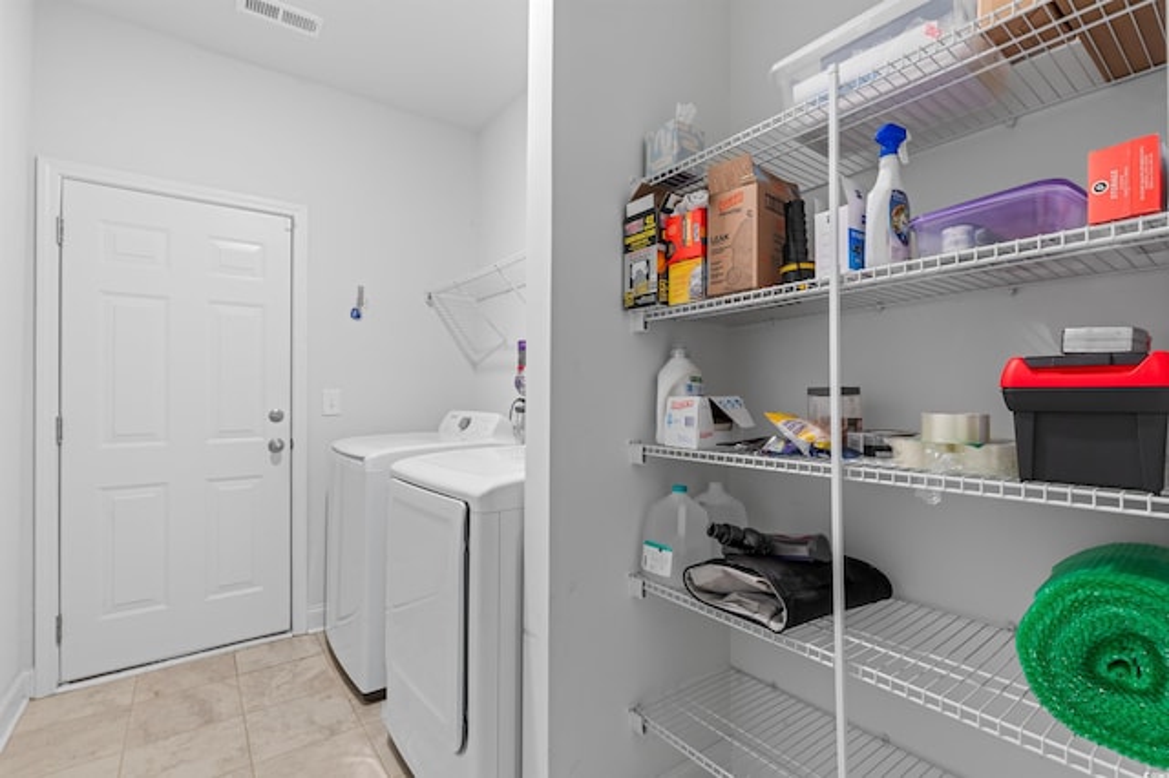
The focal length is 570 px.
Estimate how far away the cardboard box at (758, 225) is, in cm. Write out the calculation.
Edges: (747, 155), (747, 291)
Physical size ≈ 30.2 cm
Apparent size = 291 − 155 = 136 px
Distance = focal length × physical size ÷ apparent size = 570 × 30.2 ÷ 136 = 126.6 cm
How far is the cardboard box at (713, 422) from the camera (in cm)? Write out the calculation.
Edges: (663, 423), (754, 423)
Physical size ≈ 22.3 cm
Apparent size = 754 − 663 = 91 px
Distance = focal length × physical size ÷ apparent size = 570 × 22.3 ÷ 91 = 139.7 cm
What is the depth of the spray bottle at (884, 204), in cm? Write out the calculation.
Edges: (888, 123), (887, 264)
Physical size ≈ 25.7 cm
Apparent size = √((888 − 887)² + (264 − 123)²) = 141 px
Distance = focal length × physical size ÷ apparent size = 570 × 25.7 ÷ 141 = 103.9 cm
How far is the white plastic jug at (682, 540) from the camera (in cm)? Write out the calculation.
Edges: (677, 484), (677, 586)
Physical size ≈ 27.1 cm
Apparent size = 586 − 484 = 102 px
Distance = focal length × physical size ÷ apparent size = 570 × 27.1 ÷ 102 = 151.4 cm
